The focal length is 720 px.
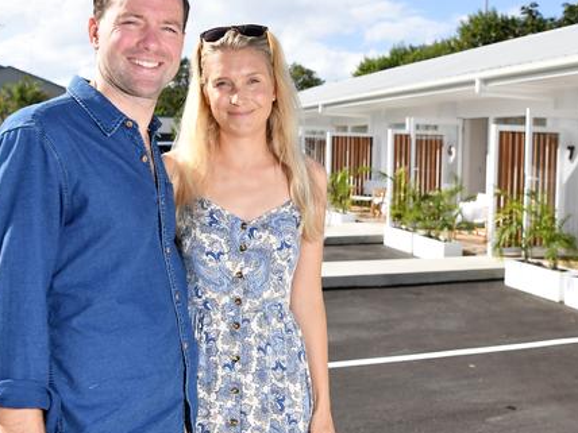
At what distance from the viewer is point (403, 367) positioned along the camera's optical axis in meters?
5.36

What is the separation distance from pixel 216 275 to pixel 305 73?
57.2 m

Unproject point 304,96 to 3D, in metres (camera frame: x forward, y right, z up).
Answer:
(22.25, 0.49, 3.76)

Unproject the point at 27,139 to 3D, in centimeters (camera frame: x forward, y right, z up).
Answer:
(139, -50, 15)

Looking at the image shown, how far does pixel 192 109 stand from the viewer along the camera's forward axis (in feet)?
7.32

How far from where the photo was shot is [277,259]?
210 cm

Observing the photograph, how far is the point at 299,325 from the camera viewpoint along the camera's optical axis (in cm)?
223

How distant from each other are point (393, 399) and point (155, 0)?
3.58 metres

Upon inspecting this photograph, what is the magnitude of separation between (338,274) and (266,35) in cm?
650

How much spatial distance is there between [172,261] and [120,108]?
1.23 ft

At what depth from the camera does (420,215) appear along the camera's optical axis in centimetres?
1108

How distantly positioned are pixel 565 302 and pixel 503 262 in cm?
174

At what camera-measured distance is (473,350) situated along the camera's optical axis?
19.1ft

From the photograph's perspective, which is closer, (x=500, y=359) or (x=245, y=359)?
(x=245, y=359)

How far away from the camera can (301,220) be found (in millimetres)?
2203

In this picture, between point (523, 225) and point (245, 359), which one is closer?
point (245, 359)

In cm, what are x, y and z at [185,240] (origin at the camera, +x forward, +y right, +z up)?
(206, -29, -7)

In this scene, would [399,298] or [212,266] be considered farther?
[399,298]

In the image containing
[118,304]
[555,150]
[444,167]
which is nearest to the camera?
[118,304]

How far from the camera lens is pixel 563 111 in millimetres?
9885

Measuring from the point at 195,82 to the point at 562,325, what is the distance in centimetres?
538

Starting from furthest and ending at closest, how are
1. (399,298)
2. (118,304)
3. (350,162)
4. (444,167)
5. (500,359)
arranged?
(350,162)
(444,167)
(399,298)
(500,359)
(118,304)

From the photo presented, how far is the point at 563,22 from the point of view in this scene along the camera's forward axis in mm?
37905
